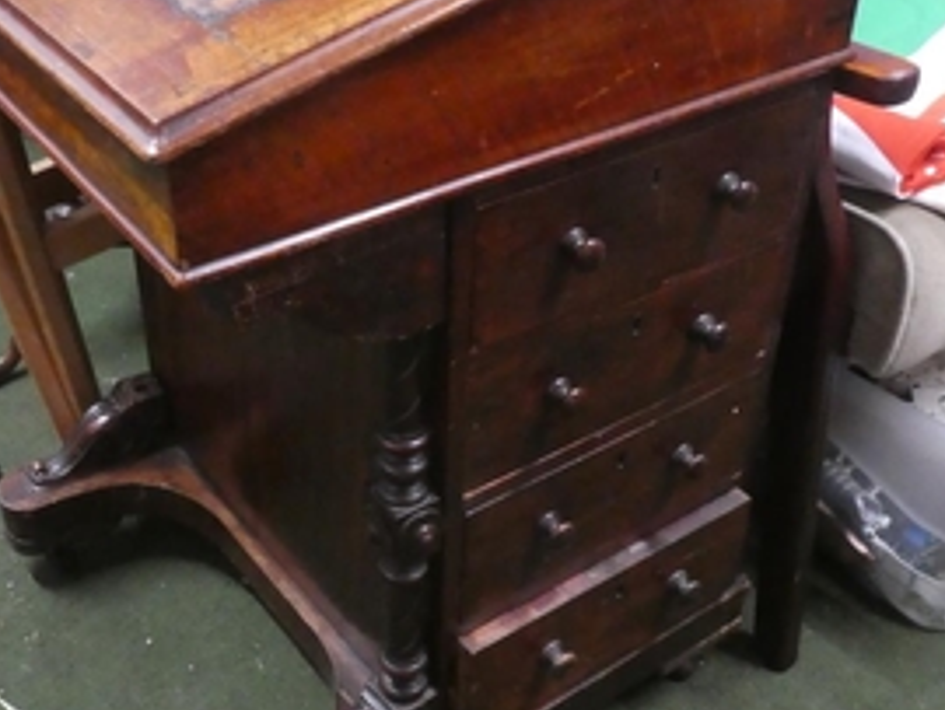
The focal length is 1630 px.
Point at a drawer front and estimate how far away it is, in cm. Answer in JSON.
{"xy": [642, 215], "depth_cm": 124.9}
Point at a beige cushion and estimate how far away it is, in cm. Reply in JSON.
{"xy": [929, 281], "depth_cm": 151.4}
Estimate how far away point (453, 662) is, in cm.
141.1
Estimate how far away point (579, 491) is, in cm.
139.4
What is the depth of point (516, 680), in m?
1.44
